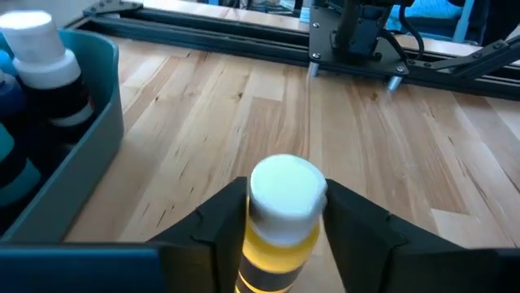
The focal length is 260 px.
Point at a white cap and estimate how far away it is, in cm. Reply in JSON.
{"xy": [288, 183], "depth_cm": 8.8}
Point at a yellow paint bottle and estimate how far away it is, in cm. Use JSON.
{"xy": [288, 199], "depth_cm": 8.4}
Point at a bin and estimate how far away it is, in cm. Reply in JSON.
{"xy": [42, 224], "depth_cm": 13.8}
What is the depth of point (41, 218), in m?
0.136
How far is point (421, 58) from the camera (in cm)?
36.5
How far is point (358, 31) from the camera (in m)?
0.320
